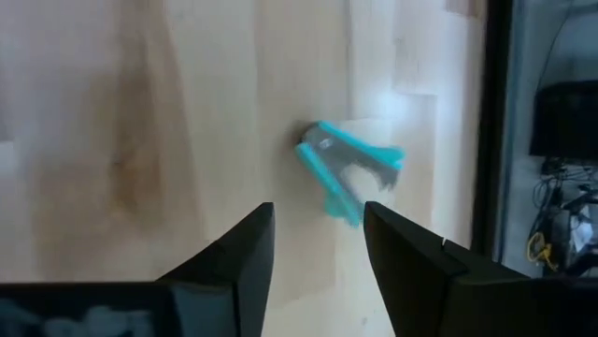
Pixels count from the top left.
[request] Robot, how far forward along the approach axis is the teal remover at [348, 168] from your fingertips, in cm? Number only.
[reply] 4.5
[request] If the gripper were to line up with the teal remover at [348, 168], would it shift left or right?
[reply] right
